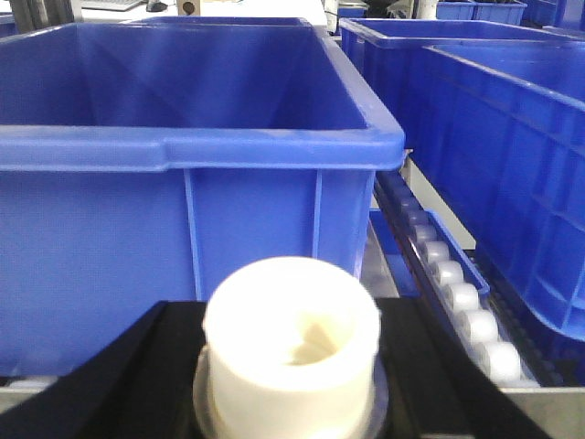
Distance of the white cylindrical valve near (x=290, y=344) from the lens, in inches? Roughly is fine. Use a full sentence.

From the viewpoint of this photo, the white cylindrical valve near (x=290, y=344) is 4 in away.

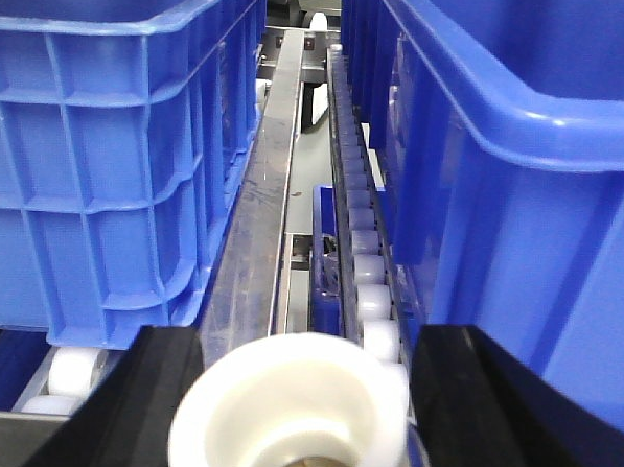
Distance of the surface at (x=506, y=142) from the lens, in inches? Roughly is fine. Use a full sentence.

From the viewpoint of this photo, the surface at (x=506, y=142) is 6 in away.

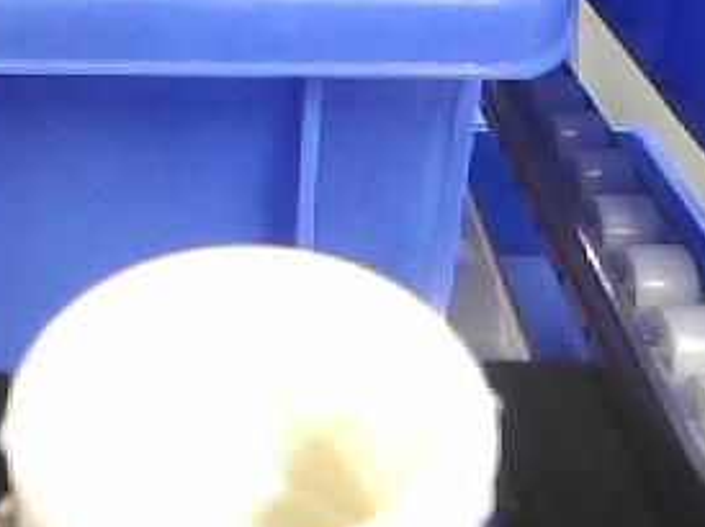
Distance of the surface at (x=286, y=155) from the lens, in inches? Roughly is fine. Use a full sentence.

From the viewpoint of this photo, the surface at (x=286, y=155) is 9 in away.

